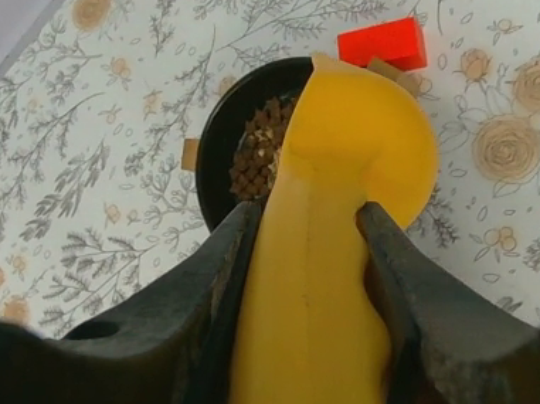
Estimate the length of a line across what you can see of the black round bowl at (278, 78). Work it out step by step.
True size ≈ 9.9 cm
Edge pixels: (198, 203), (279, 60)
Apparent size = √((279 − 198)² + (203 − 60)²) = 164 px
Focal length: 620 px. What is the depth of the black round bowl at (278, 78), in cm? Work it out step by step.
Distance = focal length × true size / apparent size = 620 × 9.9 / 164 = 37.4 cm
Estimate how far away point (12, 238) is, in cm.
49.7
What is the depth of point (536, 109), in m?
0.356
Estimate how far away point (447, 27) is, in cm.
38.7
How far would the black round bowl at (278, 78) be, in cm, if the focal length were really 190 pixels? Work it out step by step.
Distance = focal length × true size / apparent size = 190 × 9.9 / 164 = 11.5 cm
